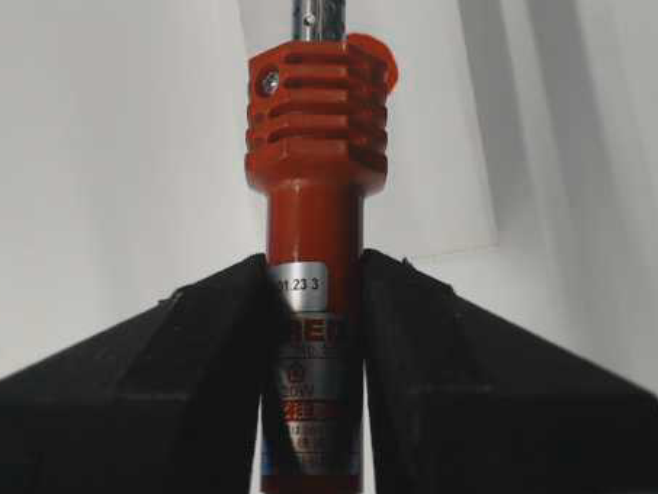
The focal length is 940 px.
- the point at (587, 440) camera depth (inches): 3.1
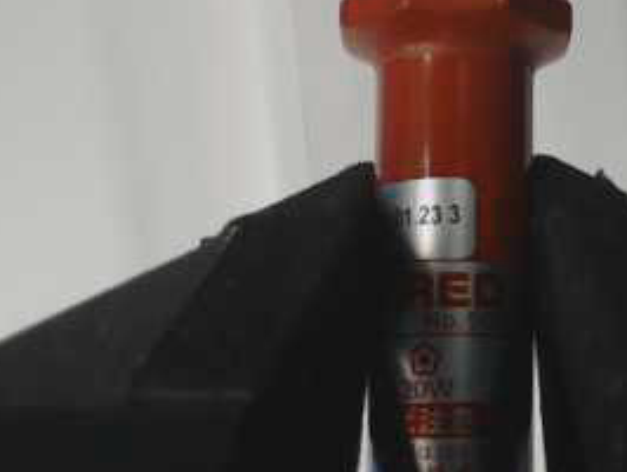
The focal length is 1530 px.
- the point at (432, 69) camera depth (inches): 5.9
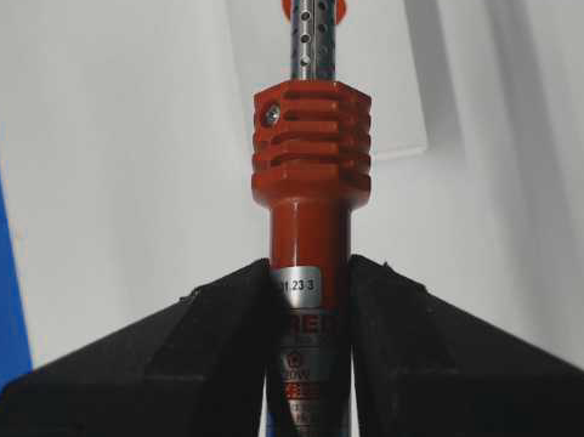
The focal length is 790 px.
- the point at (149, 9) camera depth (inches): 11.0
